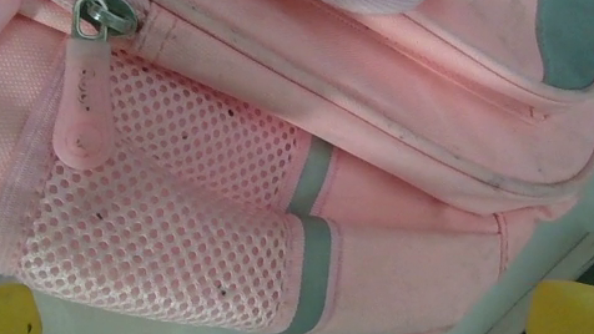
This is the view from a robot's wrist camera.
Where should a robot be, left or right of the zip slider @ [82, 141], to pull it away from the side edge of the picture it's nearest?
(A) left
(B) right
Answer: (B)
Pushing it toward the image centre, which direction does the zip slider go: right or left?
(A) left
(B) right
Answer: (B)
